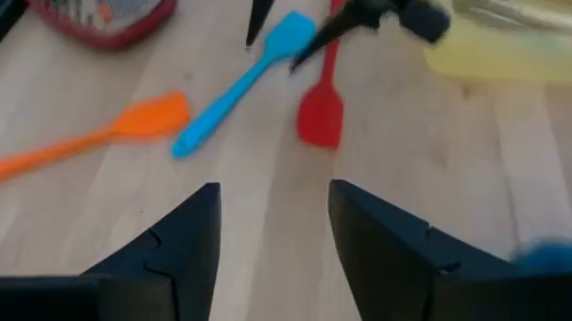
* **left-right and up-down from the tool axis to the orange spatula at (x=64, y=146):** Left: 15.7 centimeters, then down: 6.5 centimeters
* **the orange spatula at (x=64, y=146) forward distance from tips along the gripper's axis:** 19.1 centimeters
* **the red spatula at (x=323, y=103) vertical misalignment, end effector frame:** Down: 3.8 centimeters
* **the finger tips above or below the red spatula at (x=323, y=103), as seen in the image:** Below
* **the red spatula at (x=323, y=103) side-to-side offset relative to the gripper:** Right: 6.7 centimeters
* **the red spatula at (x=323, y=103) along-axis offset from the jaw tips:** 23.1 centimeters
